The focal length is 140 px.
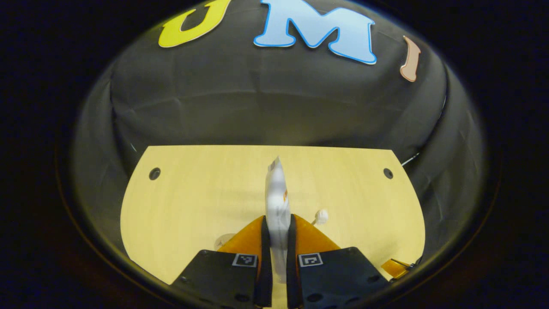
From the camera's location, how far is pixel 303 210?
31.4 centimetres

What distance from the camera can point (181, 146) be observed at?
44.8cm

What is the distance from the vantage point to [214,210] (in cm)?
29.5

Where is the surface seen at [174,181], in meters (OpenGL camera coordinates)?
(-0.318, -0.090, -0.335)

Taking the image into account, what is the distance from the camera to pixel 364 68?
0.951 ft

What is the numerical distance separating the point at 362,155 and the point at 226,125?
1.815 feet

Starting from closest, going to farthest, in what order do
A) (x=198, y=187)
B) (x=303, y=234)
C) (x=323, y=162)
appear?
1. (x=303, y=234)
2. (x=198, y=187)
3. (x=323, y=162)

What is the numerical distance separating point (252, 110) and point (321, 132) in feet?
0.926

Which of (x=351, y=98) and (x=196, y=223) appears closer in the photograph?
(x=196, y=223)

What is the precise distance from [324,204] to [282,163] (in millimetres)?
188

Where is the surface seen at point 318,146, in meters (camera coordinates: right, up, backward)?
(0.183, 0.049, -0.559)

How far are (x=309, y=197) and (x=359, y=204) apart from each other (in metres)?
0.161

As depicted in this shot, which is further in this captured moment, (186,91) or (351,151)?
(351,151)

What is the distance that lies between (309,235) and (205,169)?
0.380 meters

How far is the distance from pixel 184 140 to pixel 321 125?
0.594 metres

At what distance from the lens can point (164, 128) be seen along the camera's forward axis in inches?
18.28

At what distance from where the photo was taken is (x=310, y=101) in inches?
16.30

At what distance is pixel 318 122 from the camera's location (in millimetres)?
474

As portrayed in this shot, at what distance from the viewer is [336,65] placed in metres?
0.308

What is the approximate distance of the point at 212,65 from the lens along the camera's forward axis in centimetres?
31.1

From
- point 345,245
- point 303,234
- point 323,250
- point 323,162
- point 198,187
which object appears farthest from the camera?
point 323,162

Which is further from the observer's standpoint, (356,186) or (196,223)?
(356,186)

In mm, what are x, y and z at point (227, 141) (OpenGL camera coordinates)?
(-201, 68, -540)
